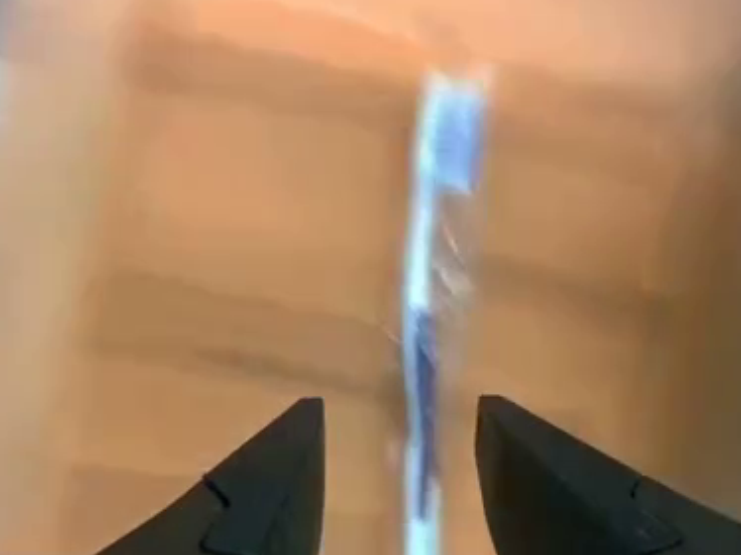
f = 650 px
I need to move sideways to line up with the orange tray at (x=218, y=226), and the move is 4.9 centimetres to the left.
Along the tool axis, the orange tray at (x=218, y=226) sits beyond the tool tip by 8.8 centimetres.
